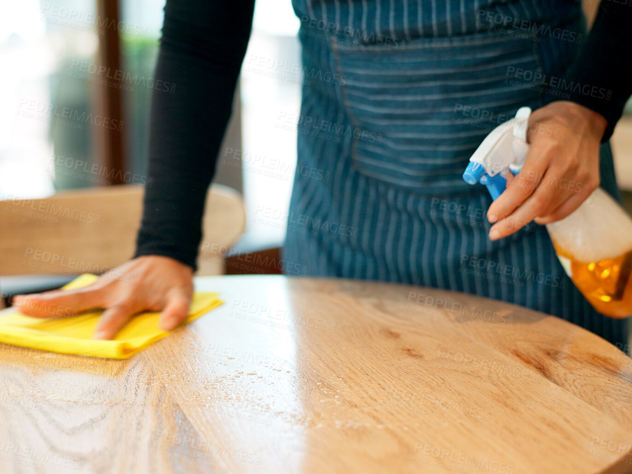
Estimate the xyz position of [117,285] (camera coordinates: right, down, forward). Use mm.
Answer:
(-225, 55, 756)

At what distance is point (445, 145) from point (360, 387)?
358 millimetres

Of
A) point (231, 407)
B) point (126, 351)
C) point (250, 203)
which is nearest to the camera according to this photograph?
point (231, 407)

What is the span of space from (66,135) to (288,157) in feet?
3.72

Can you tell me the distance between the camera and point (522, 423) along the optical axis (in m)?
0.50

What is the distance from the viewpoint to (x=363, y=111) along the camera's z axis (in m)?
0.87

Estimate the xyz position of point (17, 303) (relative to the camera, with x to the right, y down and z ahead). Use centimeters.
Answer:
(-33, 7, 73)

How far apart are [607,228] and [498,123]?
184 mm

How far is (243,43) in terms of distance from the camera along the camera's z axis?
2.99 feet

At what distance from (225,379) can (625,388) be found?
0.34 metres

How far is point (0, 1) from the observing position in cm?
213

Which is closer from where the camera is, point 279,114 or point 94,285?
point 94,285

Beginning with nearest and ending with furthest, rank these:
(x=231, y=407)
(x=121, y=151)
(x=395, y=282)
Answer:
1. (x=231, y=407)
2. (x=395, y=282)
3. (x=121, y=151)

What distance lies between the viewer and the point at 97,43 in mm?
2359

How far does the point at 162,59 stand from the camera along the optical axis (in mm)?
870

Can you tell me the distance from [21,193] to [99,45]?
0.59 m

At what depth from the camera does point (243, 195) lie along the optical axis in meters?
2.96

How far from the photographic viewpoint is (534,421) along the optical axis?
1.66 feet

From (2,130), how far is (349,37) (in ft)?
5.86

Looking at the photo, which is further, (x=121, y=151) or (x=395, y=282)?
(x=121, y=151)

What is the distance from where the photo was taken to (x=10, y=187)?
2320 mm

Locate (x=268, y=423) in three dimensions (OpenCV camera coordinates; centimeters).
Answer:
(-4, 14, 50)

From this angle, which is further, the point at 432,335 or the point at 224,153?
the point at 224,153
